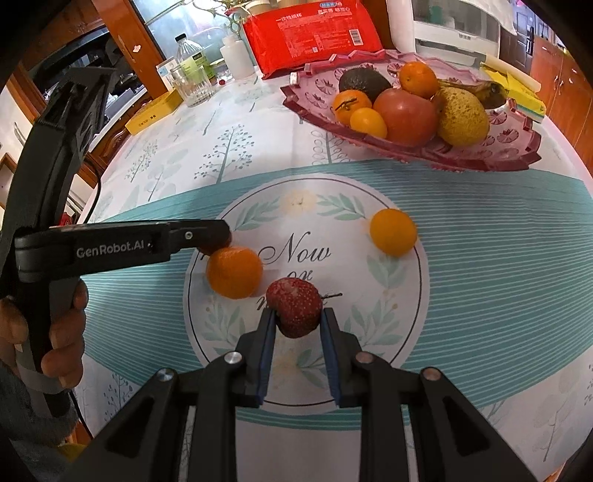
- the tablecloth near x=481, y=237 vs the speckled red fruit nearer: The speckled red fruit
